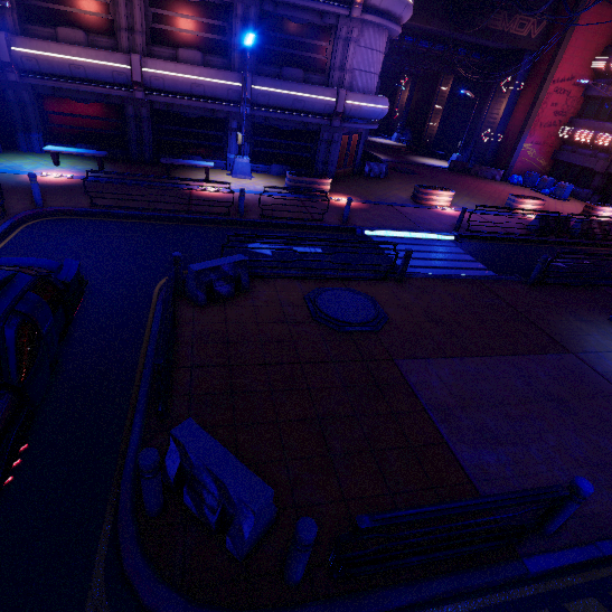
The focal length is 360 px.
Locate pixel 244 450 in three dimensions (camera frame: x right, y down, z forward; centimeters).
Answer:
(-93, 216, 534)

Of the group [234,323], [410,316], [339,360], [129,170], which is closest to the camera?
[339,360]

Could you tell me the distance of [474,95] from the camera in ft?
113

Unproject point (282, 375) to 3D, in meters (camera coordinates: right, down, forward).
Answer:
(-0.46, 1.33, 6.83)

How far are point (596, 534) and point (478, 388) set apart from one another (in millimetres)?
2784

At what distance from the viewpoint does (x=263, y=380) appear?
662 cm

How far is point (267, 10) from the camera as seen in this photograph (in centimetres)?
1675

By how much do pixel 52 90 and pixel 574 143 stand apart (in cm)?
3650

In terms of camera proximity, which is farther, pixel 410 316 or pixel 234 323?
pixel 410 316

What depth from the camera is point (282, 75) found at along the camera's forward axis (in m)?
18.1

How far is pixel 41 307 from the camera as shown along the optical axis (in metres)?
5.39

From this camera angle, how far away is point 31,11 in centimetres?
1490

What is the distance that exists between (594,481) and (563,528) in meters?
1.34

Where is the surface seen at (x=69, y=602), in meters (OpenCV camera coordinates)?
(-2.49, 3.12, 3.70)

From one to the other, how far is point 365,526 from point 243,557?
5.36 ft

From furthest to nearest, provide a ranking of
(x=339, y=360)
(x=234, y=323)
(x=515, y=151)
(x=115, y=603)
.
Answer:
(x=515, y=151) → (x=234, y=323) → (x=339, y=360) → (x=115, y=603)

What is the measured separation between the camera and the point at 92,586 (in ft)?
12.6

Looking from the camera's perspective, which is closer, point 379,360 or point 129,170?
point 379,360

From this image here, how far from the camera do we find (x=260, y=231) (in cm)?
1346

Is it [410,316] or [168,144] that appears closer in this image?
[410,316]

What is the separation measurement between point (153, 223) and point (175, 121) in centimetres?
891

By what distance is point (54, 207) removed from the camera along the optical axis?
11862mm

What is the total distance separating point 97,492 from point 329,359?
14.7 feet
